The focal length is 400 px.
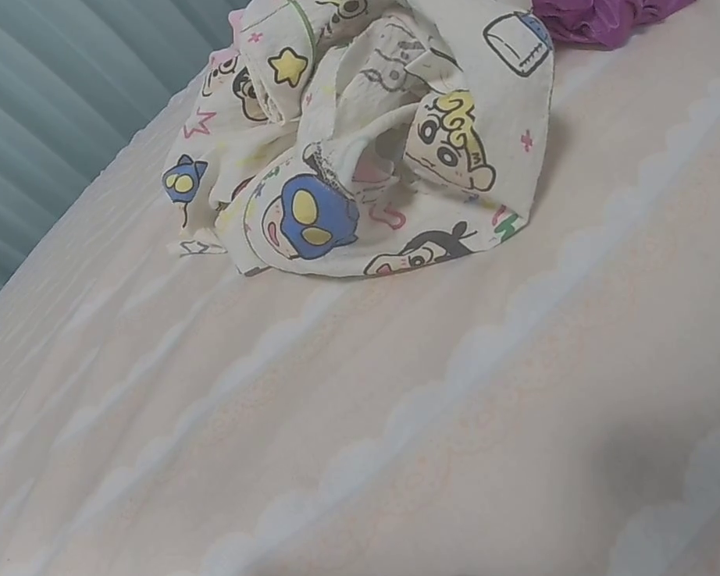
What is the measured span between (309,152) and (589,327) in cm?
12.5

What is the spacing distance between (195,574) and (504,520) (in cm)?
11.1

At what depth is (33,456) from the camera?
0.724 ft

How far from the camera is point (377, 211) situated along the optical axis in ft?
0.588

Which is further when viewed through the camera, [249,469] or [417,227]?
[417,227]

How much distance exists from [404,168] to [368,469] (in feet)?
0.426

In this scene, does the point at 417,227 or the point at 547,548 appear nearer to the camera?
the point at 547,548

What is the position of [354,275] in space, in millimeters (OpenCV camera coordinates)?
(-2, -6, 193)

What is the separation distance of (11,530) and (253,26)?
0.367 metres

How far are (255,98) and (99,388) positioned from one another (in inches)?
8.58

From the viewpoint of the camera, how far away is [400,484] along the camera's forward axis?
11.9 centimetres

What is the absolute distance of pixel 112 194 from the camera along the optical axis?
2.035ft

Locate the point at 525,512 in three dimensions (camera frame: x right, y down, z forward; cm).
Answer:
(4.9, 5.7, 10.1)

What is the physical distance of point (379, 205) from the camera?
0.590 feet

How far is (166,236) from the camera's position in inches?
13.30

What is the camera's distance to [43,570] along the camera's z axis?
5.55 inches

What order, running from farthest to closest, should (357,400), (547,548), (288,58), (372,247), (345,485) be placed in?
(288,58) → (372,247) → (357,400) → (345,485) → (547,548)

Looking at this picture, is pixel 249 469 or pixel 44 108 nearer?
pixel 249 469

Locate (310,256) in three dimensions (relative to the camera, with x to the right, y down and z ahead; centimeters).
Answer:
(-2.1, -1.4, 18.3)

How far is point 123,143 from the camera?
1206 mm

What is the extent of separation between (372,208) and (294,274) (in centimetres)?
6.0

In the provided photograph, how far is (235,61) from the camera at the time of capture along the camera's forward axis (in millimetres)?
266

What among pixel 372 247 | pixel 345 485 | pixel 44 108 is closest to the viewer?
pixel 345 485
